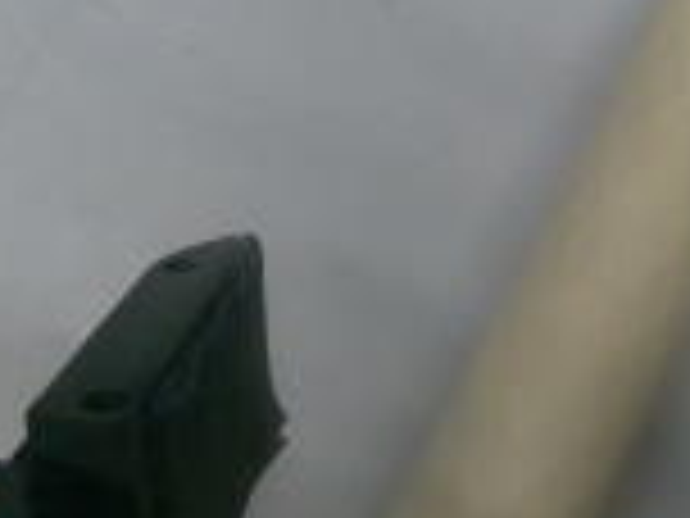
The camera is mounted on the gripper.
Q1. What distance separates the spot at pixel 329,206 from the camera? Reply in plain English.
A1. The depth of the spot at pixel 329,206 is 14 centimetres.

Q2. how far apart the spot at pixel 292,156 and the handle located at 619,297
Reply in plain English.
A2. The 3D distance between the spot at pixel 292,156 and the handle located at 619,297 comes to 5 centimetres.

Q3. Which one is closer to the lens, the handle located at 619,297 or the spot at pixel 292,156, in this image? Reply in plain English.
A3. Between the handle located at 619,297 and the spot at pixel 292,156, the lens is nearest to the handle located at 619,297.

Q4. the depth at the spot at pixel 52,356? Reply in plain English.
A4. The distance from the camera to the spot at pixel 52,356 is 13 centimetres.

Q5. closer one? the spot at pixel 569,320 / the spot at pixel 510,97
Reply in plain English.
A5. From the camera's viewpoint, the closer of the spot at pixel 569,320 and the spot at pixel 510,97 is the spot at pixel 569,320.

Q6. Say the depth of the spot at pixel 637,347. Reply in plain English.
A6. The spot at pixel 637,347 lies at roughly 12 centimetres from the camera.

